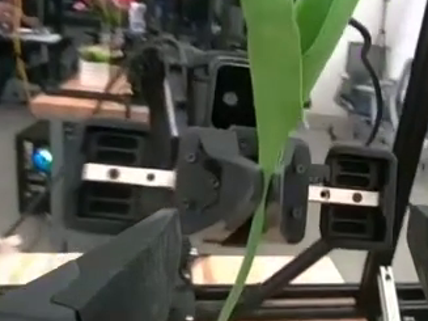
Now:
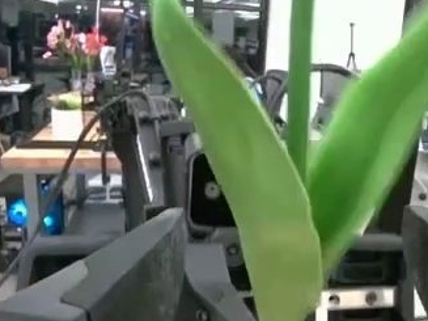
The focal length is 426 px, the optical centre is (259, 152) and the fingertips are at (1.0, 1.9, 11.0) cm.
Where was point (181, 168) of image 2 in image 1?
[203, 93]
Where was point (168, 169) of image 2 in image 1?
[191, 101]
